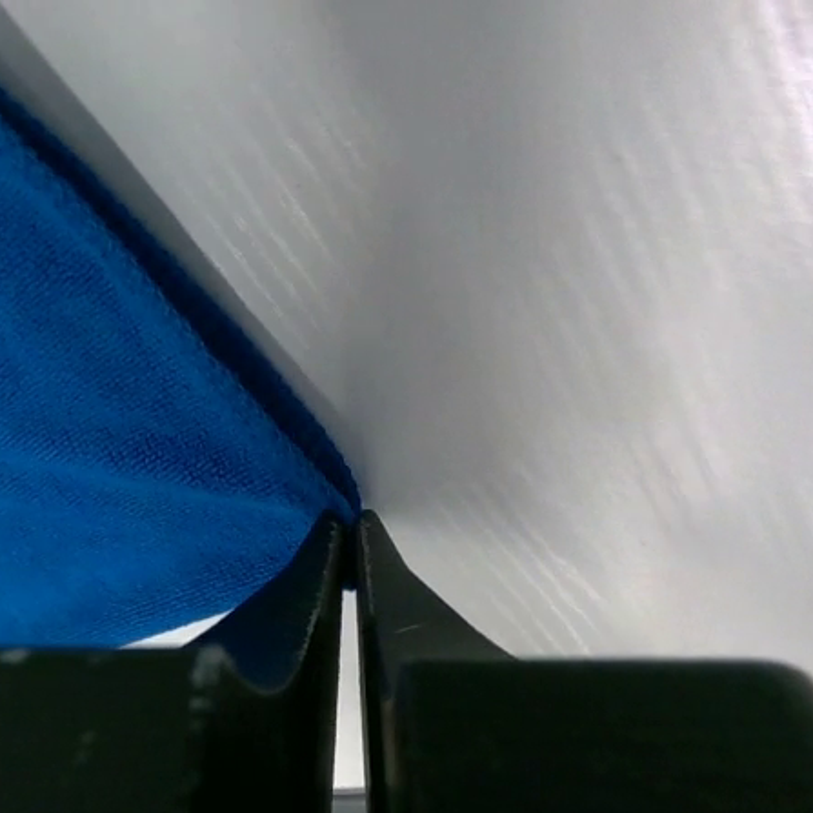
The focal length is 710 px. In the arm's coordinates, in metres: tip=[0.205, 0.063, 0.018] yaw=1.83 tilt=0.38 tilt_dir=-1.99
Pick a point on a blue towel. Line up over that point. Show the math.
Blue towel: at (33, 444)
Going straight down, the gripper lands at: (365, 493)
Gap right in the picture: about -0.071 m
Gap up in the picture: about 0.009 m
Picture right, in the arm's axes = (cos(yaw), sin(yaw)) = (cos(1.83), sin(1.83)) = (-0.256, 0.967)
Picture up, in the arm's axes = (-sin(yaw), cos(yaw)) = (-0.967, -0.256)
Move = gap right * picture right + gap up * picture up = -0.071 * (-0.256, 0.967) + 0.009 * (-0.967, -0.256) = (0.009, -0.071) m
Goal = tip + move = (0.205, 0.063) + (0.009, -0.071) = (0.214, -0.008) m
Length of the move = sqrt(0.009^2 + (-0.071)^2) = 0.072 m
Lined up before the move (within 0.02 m)? 0.072 >= 0.02, so no
